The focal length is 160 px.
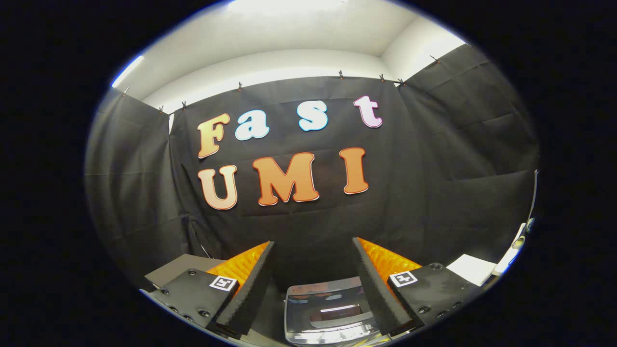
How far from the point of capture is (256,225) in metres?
0.872

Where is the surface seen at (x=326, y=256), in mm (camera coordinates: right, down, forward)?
(89, 602, 882)

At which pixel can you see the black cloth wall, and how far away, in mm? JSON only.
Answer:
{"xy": [434, 193], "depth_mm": 867}

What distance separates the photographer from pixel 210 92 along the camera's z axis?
958 millimetres

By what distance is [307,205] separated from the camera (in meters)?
0.892

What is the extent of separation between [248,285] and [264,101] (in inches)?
44.47

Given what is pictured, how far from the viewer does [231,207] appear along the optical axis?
2.825 feet

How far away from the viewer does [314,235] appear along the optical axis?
884mm

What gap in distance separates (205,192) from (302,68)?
1.471 meters

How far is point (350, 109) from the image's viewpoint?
953 mm

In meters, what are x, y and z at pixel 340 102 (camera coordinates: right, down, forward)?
(0.189, -0.585, 0.958)

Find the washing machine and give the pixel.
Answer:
(328, 313)

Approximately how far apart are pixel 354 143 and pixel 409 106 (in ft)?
2.280

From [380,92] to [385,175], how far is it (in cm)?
77.4

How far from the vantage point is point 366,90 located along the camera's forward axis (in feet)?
3.234

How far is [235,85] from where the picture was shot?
996 mm
